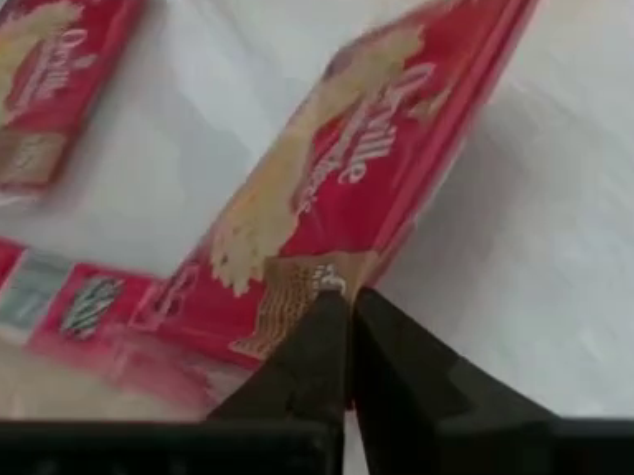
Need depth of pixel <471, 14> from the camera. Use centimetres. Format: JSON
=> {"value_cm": 15.3}
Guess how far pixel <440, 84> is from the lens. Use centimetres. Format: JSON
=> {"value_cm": 14.0}
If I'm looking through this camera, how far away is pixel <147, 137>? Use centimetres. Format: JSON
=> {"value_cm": 24.4}
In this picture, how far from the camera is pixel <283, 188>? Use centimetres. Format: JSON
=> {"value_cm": 15.7}
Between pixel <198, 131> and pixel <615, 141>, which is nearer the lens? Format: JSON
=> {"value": "pixel <615, 141>"}
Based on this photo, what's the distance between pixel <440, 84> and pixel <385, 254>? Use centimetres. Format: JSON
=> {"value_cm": 5.1}
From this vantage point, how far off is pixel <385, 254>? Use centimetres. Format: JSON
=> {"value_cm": 12.1}
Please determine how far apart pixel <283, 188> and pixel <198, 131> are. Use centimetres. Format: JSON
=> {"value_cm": 10.0}
